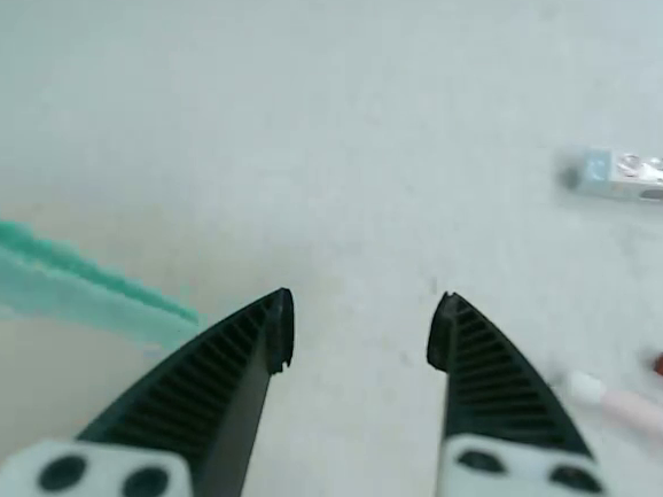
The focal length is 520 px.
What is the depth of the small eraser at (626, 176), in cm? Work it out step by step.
Physical span ≈ 1.9 cm
Edges: (624, 198), (630, 152)
Apparent span = sqrt((630 - 624)^2 + (198 - 152)^2) = 46 px
Distance = focal length * physical span / apparent span = 520 * 1.9 / 46 = 21.5 cm
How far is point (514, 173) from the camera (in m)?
0.238
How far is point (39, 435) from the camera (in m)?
0.237
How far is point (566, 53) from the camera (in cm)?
25.3
